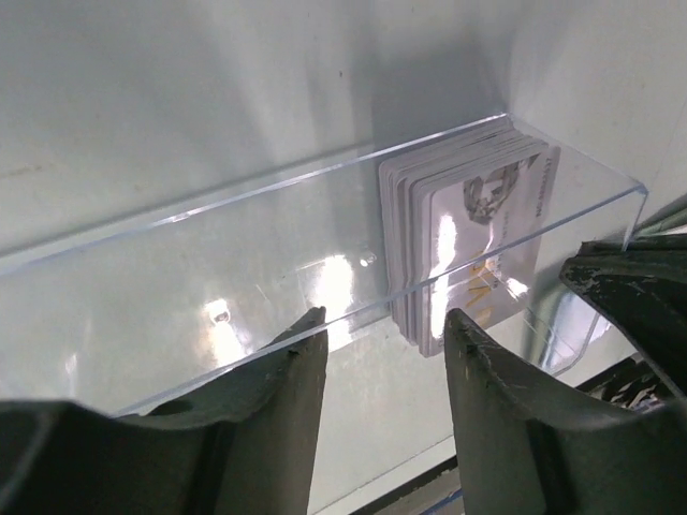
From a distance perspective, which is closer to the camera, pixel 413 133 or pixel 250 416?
pixel 250 416

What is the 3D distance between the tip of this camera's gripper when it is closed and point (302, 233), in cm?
4.3

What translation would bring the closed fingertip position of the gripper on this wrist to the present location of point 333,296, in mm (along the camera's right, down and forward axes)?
(-17, -3, 45)

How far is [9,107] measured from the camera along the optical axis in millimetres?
111

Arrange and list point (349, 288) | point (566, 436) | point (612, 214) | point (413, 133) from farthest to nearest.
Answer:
1. point (612, 214)
2. point (349, 288)
3. point (413, 133)
4. point (566, 436)

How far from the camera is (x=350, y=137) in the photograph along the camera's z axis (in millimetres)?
151

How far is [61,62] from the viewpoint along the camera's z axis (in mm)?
109

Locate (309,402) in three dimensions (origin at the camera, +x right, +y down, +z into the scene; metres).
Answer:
(-0.008, 0.038, 0.120)

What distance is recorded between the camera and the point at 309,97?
0.450ft

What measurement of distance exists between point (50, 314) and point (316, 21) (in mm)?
115

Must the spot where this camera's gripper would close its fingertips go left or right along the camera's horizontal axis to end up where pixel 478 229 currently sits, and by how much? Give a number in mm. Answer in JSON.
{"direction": "right", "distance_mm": 34}

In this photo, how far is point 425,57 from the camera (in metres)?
0.14

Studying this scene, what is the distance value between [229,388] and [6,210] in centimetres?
8.2

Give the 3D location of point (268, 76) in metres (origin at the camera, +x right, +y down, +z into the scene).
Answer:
(-0.020, -0.050, 0.129)

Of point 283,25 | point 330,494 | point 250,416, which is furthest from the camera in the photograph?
point 330,494

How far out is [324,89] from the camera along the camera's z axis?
138 millimetres

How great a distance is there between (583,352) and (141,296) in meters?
0.34

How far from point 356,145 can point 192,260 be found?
65mm

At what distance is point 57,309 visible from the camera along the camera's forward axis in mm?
145

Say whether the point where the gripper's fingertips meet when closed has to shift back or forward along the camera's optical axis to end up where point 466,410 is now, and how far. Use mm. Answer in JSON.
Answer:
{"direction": "back", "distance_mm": 43}

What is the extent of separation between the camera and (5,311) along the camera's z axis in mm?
139

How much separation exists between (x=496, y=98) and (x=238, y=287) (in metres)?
0.12

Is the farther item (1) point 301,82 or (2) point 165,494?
(1) point 301,82

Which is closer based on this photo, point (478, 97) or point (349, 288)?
point (478, 97)

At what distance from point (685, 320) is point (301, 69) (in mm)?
137

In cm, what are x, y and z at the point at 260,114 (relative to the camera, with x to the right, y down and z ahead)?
(-2.3, -4.1, 13.4)

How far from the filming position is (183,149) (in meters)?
0.13
